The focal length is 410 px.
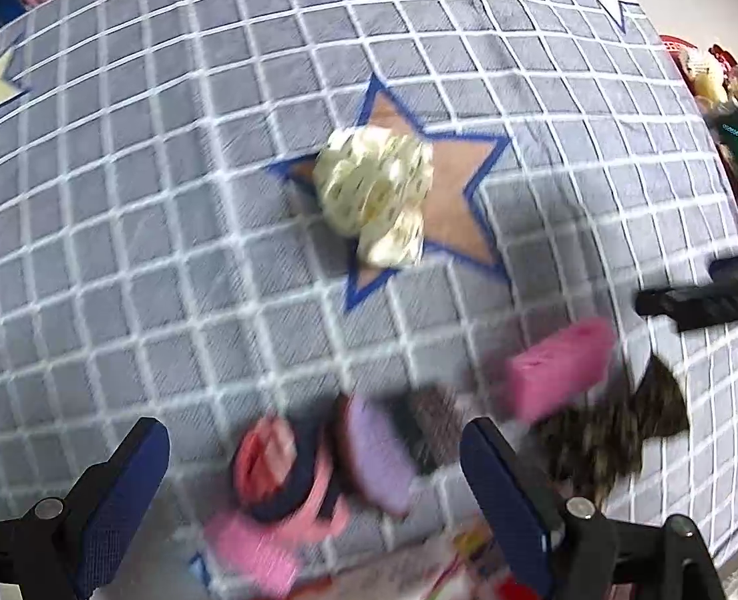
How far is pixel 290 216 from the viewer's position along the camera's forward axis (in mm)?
235

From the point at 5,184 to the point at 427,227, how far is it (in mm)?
309

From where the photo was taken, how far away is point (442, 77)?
25.6 centimetres

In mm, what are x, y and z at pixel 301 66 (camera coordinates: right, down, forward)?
(-41, -159, 244)

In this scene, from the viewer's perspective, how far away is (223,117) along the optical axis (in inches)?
9.25

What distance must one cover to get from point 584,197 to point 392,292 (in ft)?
0.528

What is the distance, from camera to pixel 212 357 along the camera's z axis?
22.2 cm

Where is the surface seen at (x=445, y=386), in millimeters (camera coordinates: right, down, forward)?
(46, 51, 237)

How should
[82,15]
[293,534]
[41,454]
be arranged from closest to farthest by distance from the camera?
[293,534] < [41,454] < [82,15]

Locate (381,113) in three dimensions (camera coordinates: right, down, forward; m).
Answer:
(0.011, -0.121, 0.248)

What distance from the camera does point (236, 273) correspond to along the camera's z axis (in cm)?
22.8

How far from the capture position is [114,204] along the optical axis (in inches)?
8.71

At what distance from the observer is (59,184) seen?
216 millimetres

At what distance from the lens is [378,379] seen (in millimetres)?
233

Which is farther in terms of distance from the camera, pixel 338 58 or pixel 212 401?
pixel 338 58

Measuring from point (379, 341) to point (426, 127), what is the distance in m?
0.140

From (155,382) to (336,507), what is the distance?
0.418ft

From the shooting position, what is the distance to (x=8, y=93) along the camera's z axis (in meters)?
0.210

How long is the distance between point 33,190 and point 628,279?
437mm

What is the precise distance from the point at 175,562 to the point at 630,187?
0.423 metres

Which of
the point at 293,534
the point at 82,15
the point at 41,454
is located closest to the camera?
the point at 293,534

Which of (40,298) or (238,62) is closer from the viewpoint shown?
(40,298)
